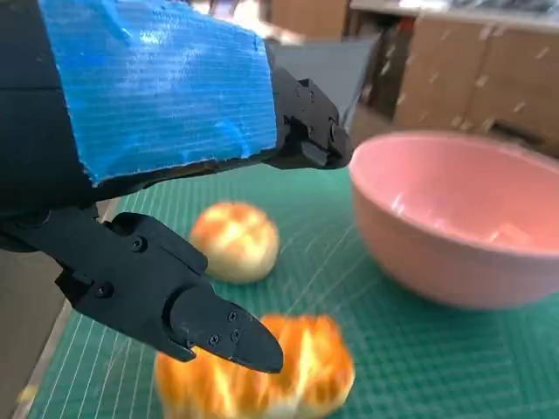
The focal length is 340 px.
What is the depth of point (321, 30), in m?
3.036
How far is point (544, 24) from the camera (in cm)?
173.3
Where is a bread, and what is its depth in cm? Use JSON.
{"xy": [208, 388], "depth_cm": 16.6}
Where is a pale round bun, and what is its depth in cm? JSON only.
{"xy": [236, 235], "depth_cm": 27.7}
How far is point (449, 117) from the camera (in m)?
2.274
